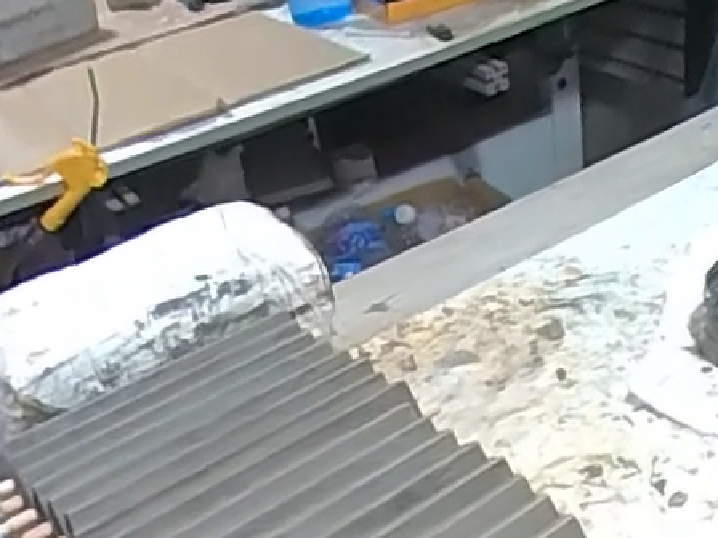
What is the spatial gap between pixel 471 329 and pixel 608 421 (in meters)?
0.15

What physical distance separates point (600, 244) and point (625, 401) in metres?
0.21

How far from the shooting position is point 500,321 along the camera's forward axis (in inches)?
30.18

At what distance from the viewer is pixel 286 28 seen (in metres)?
1.80

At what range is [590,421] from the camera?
25.57 inches

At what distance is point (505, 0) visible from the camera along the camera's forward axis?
1498 mm

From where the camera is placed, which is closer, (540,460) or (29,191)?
(540,460)

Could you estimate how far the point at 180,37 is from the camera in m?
1.81

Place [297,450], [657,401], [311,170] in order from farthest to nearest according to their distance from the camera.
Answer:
[311,170]
[657,401]
[297,450]

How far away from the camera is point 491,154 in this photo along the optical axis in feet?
6.46

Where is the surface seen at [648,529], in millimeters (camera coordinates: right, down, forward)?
(166, 149, 564)

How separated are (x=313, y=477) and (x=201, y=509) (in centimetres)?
6.4

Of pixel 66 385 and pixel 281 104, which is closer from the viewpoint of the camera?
pixel 66 385

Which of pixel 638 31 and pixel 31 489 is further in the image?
pixel 638 31

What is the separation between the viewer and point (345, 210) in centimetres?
185.9

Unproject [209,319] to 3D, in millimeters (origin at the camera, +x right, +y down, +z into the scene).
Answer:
(-106, 36, 710)

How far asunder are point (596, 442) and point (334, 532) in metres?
0.20

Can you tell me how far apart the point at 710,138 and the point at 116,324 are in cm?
60.3

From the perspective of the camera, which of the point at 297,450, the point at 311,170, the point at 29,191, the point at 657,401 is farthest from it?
the point at 311,170

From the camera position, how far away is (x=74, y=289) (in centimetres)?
72.4

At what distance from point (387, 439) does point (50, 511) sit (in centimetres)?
20.4

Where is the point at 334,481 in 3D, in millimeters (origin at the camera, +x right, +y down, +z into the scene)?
(-14, 119, 555)

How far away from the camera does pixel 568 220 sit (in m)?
0.88
